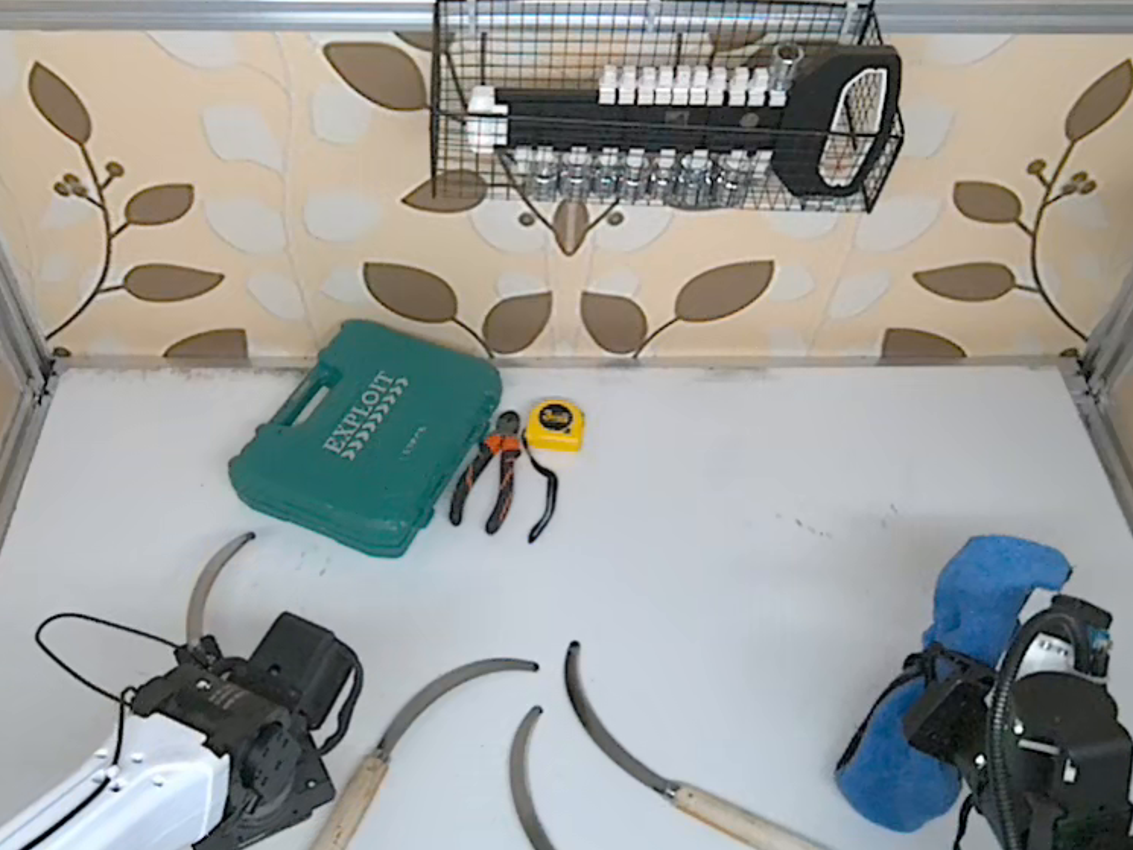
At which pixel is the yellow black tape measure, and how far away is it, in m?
(557, 425), 1.155 m
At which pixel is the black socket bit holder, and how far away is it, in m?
(820, 120), 0.850 m
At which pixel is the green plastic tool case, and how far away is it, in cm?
(377, 443), 109.3 cm
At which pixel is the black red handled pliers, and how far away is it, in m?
(505, 444), 1.144 m
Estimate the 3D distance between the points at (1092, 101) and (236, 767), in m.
0.938
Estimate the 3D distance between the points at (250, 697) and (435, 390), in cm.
56.5
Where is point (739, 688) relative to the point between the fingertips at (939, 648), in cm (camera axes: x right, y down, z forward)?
-13.1, 5.0, 10.1
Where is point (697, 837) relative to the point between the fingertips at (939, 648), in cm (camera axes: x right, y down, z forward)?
-18.0, 15.5, 3.1
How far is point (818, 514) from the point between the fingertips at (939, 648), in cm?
26.3
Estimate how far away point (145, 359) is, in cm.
126.2
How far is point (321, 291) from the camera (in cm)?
119.3
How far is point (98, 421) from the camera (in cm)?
120.4
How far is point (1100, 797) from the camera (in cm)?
63.8
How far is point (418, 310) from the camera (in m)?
1.212
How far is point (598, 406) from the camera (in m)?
1.202
